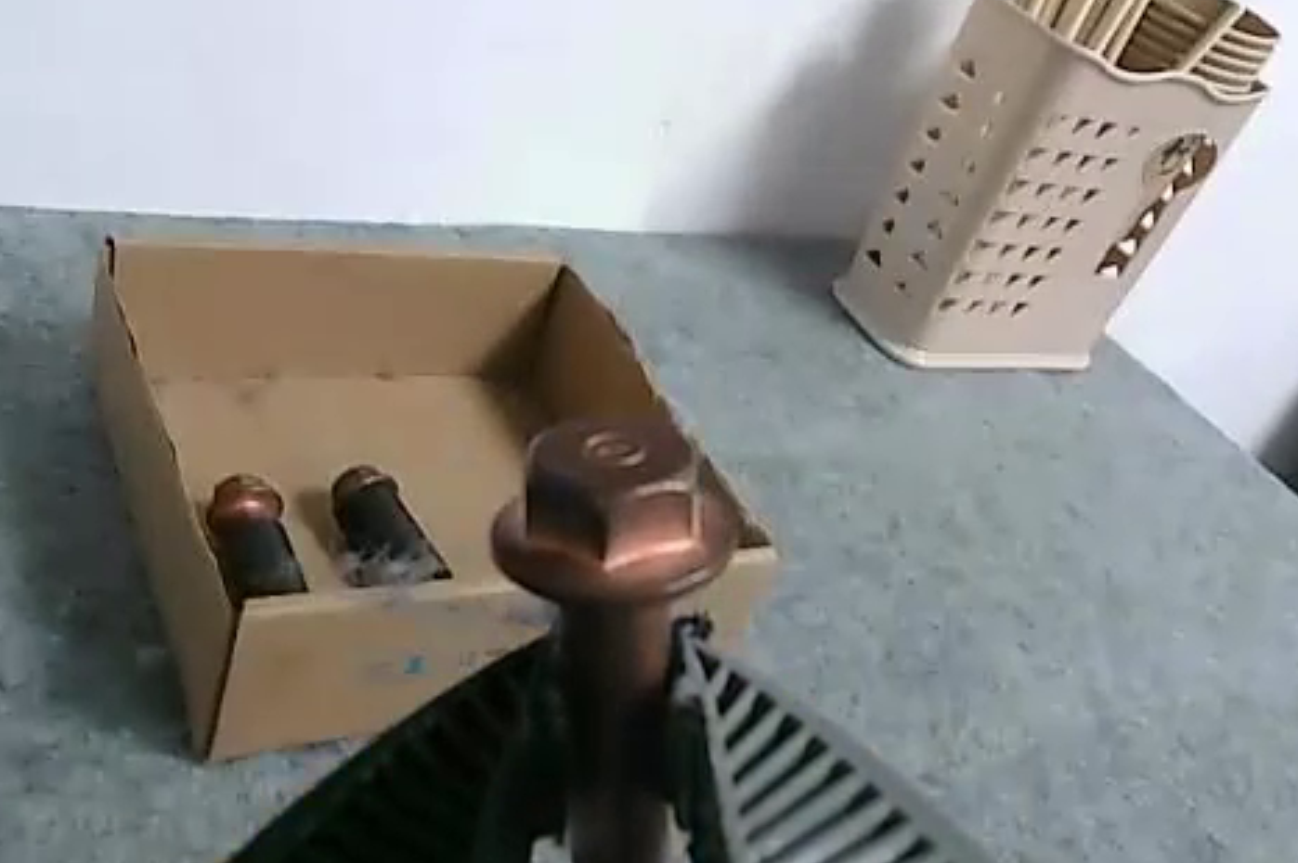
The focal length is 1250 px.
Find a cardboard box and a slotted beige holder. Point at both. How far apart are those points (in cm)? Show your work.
Cardboard box: pixel (291, 363), depth ≈ 42.5 cm
Slotted beige holder: pixel (1054, 165), depth ≈ 56.5 cm
Gap across the image ≈ 31.8 cm
Depth gap = 56.5 − 42.5 = 14.0 cm
Straight-line distance = √(gap across the image² + depth gap²) = √(31.8² + 14.0²) = 34.7 cm
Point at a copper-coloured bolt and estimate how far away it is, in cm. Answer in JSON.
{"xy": [619, 530], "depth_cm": 10.8}
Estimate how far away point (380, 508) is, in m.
0.370
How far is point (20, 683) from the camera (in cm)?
30.4
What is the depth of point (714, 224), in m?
0.655
